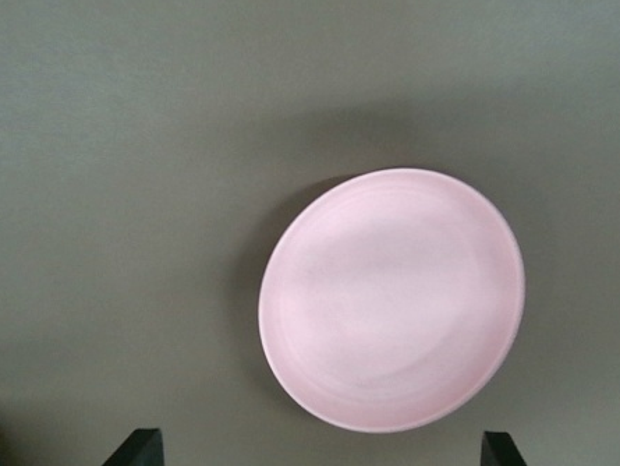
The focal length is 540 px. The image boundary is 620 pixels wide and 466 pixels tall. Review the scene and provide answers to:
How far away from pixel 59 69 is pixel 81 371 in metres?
0.20

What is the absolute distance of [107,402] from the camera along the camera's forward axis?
0.39 m

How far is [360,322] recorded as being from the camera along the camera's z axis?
15.57 inches

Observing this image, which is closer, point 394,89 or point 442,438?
point 394,89

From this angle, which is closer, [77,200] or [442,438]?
[77,200]

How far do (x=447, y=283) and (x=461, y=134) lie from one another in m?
0.11

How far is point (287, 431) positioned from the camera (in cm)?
41.4

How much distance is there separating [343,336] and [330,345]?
0.43 inches

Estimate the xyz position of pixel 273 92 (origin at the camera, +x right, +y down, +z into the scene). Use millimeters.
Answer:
(-23, -91, 360)

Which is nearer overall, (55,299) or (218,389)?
(55,299)

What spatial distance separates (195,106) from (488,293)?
0.810ft

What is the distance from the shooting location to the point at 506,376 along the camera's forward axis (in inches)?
17.17

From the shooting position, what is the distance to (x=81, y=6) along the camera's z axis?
1.095ft

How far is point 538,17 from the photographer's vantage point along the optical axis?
37.8 cm

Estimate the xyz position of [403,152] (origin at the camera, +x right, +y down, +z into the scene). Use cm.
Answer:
(6.7, -5.7, 38.3)

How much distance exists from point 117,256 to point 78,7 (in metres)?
0.15

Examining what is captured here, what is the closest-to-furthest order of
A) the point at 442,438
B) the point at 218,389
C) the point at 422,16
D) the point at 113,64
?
1. the point at 113,64
2. the point at 422,16
3. the point at 218,389
4. the point at 442,438

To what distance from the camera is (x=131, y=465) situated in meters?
0.13

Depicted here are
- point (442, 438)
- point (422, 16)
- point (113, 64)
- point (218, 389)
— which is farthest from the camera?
point (442, 438)

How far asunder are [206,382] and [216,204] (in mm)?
131

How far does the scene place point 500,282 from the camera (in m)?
0.40

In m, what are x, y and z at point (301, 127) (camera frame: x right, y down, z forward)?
(-0.005, -0.070, 0.368)

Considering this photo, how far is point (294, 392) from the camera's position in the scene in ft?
1.24
